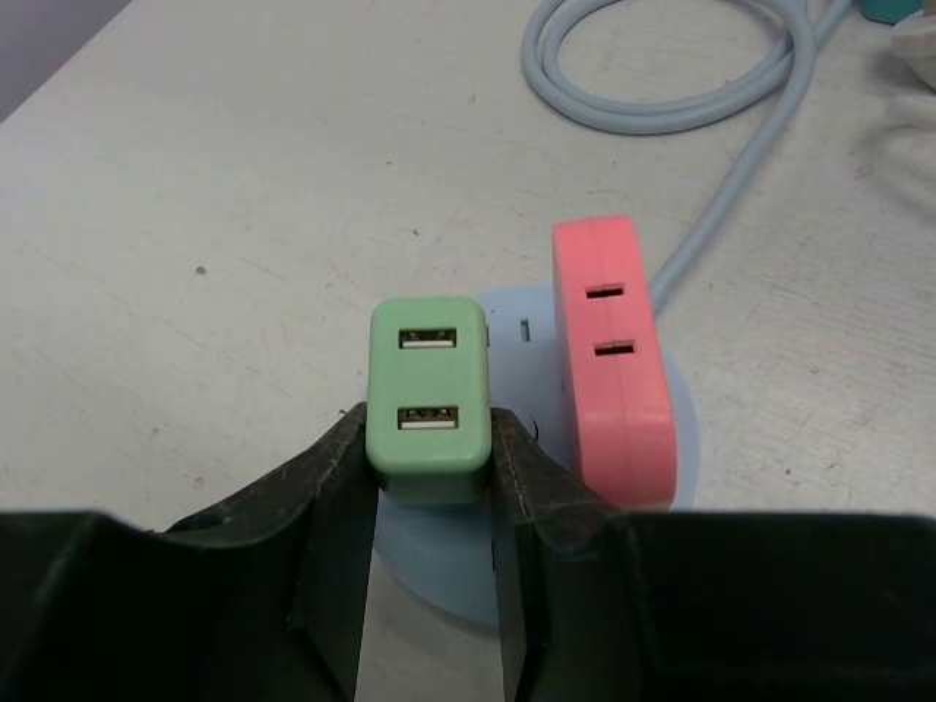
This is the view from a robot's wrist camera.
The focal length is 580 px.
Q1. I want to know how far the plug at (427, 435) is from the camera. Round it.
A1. about 11 centimeters

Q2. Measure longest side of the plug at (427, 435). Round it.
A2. about 4 centimeters

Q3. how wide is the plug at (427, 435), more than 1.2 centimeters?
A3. yes

